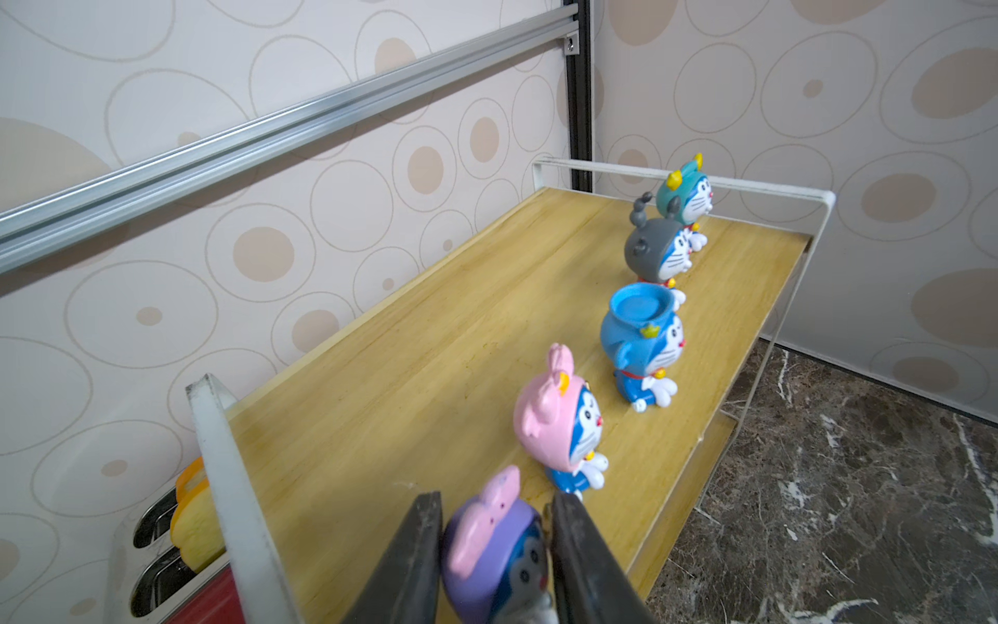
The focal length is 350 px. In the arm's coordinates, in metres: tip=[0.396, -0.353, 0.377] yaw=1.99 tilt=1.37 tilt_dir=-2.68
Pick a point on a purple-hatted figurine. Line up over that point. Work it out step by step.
Purple-hatted figurine: pixel (497, 557)
Where the gripper would land: (495, 509)
Offset right in the image ≈ 0.002 m
Offset up in the image ≈ -0.014 m
Image right, in the arm's axes = (cos(yaw), sin(yaw)) = (cos(1.99), sin(1.99)) = (-0.407, 0.913)
Image up, in the arm's axes = (-sin(yaw), cos(yaw)) = (-0.913, -0.407)
Move = offset right × image right + offset up × image up = 0.002 × (-0.407, 0.913) + (-0.014) × (-0.913, -0.407) = (0.012, 0.008) m
New position = tip + move = (0.396, -0.353) + (0.012, 0.008) = (0.408, -0.345) m
Distance to move = √(0.012² + 0.008²) = 0.014 m
Lined up already (within 0.02 m)? 0.014 < 0.02, so yes
